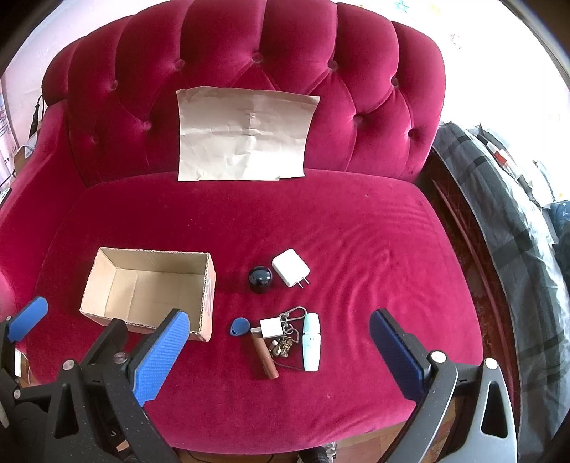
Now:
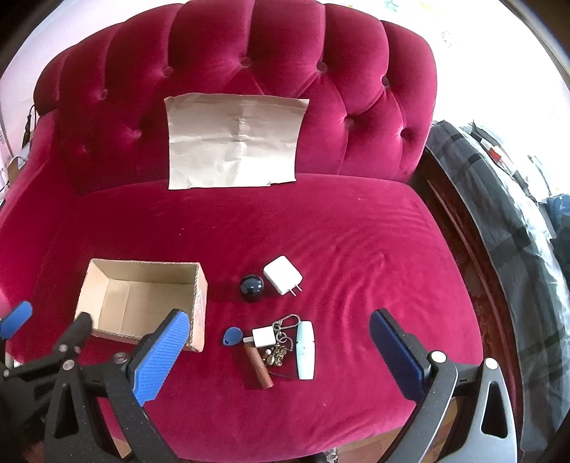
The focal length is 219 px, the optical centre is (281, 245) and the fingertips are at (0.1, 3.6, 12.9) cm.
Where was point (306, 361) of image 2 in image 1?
[312, 352]
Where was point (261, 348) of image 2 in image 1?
[268, 338]
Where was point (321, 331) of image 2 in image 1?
[327, 323]
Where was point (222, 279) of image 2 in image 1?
[231, 270]
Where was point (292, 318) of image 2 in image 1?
[299, 310]
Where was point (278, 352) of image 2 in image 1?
[285, 343]
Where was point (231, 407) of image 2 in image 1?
[235, 398]
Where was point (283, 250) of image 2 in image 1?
[290, 243]
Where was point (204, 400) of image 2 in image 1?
[209, 391]
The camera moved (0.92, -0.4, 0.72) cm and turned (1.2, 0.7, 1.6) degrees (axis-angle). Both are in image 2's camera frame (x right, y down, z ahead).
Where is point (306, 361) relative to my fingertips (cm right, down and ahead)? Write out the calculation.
Same point in image 1: (312, 352)
Lens distortion: too large to triangulate
Depth by eye ≈ 27.6 cm
Right of the camera ≈ 3.6 cm
Down from the camera ≈ 16.3 cm
Offset = (right, down, depth) - fingertips = (3.6, 16.3, 27.6) - (0.1, 3.6, 12.9) = (3.5, 12.7, 14.7) cm
Between the fingers? no
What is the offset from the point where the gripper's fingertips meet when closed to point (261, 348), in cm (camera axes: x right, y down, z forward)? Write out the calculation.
Same point in image 1: (268, 338)
Lens distortion: small
Without the rotation = (268, 338) rotated by (-1.2, -0.7, -1.6) degrees = (268, 344)
Disparity in x = 268 - 261 = 7 px, too small to triangulate
Depth by eye ≈ 30.0 cm
Right of the camera ≈ -2.9 cm
Down from the camera ≈ 15.4 cm
Offset = (right, down, depth) - fingertips = (-2.9, 15.4, 30.0) - (0.1, 3.6, 12.9) = (-3.0, 11.8, 17.1) cm
Between the fingers? no
